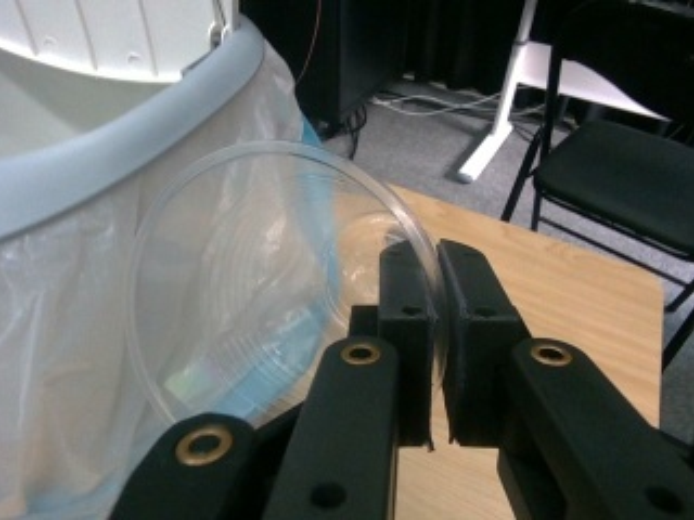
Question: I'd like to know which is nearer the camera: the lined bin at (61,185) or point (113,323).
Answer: The lined bin at (61,185).

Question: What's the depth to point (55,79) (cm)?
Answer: About 25.0 cm.

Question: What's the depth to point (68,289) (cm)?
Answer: About 12.4 cm.

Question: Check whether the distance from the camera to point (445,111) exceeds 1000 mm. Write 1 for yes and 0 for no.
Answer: 1

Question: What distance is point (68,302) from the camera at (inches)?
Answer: About 4.9 in.

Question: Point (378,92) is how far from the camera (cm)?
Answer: About 214.4 cm.

